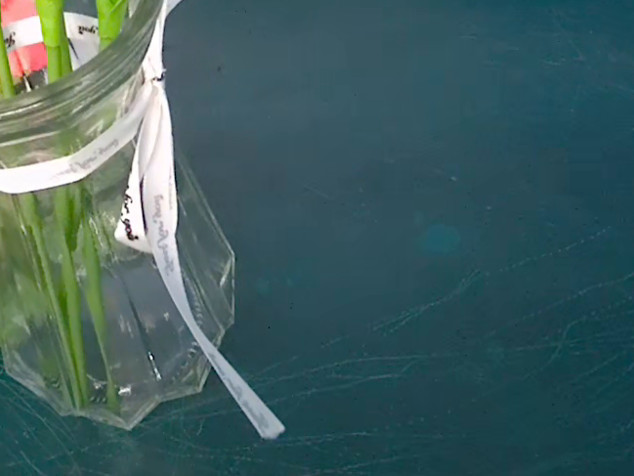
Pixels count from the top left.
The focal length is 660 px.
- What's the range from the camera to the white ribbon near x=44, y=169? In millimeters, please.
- 182 millimeters
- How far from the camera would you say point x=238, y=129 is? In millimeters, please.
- 396 millimeters
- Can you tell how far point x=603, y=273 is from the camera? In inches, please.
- 14.1 inches
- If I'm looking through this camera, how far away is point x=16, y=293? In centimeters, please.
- 23.1 centimeters
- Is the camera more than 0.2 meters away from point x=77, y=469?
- yes
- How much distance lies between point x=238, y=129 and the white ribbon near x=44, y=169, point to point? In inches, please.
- 8.7 inches
